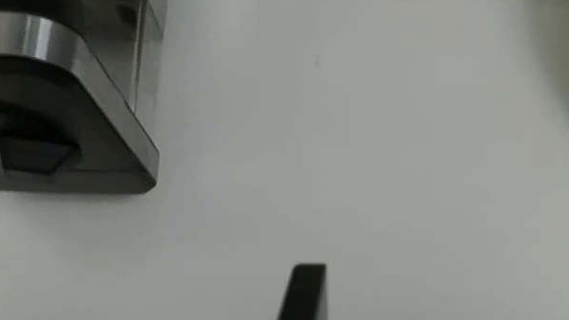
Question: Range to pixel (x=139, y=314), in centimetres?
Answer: Around 65.2 cm.

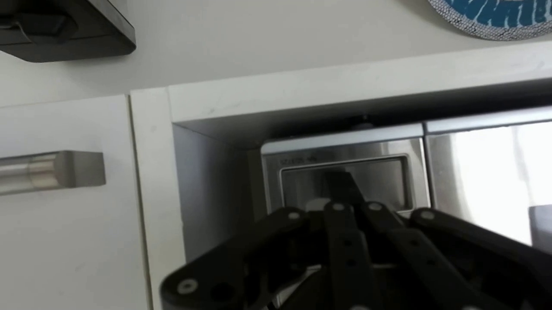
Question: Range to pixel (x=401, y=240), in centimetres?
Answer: Around 9.8 cm.

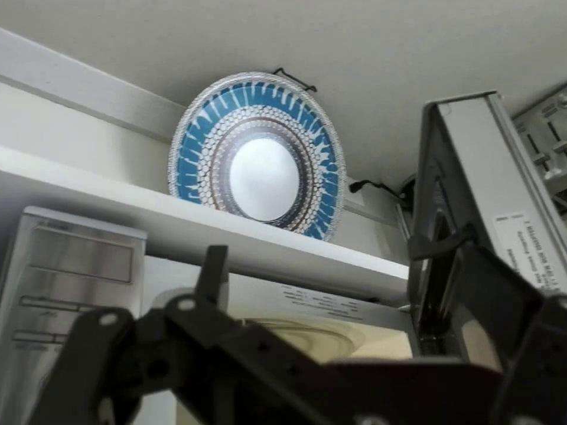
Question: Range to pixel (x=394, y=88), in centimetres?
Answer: Around 93.2 cm.

